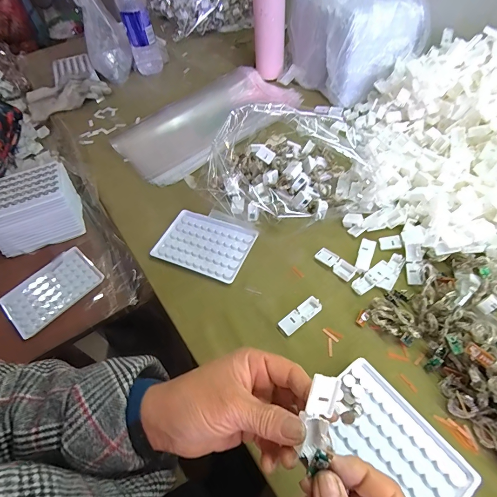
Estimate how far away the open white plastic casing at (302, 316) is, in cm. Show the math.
Edge pixels: (281, 331), (319, 300)
True span ≈ 5.8 cm
Apparent span = √((319 − 281)² + (331 − 300)²) = 49 px
Focal length ≈ 320 px
Depth = focal length × true span ÷ apparent span = 320 × 5.8 ÷ 49 = 37.9 cm
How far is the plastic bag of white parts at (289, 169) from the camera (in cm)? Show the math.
Edge pixels: (207, 169), (369, 169)
True span ≈ 24.2 cm
Apparent span = 369 − 207 = 162 px
Depth = focal length × true span ÷ apparent span = 320 × 24.2 ÷ 162 = 47.8 cm
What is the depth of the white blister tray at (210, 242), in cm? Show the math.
Edge pixels: (167, 229), (246, 257)
True span ≈ 12.2 cm
Apparent span = √((246 − 167)² + (257 − 229)²) = 84 px
Depth = focal length × true span ÷ apparent span = 320 × 12.2 ÷ 84 = 46.5 cm
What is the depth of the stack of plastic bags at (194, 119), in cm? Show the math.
Edge pixels: (148, 182), (295, 90)
True span ≈ 34.3 cm
Apparent span = √((295 − 148)² + (182 − 90)²) = 173 px
Depth = focal length × true span ÷ apparent span = 320 × 34.3 ÷ 173 = 63.4 cm
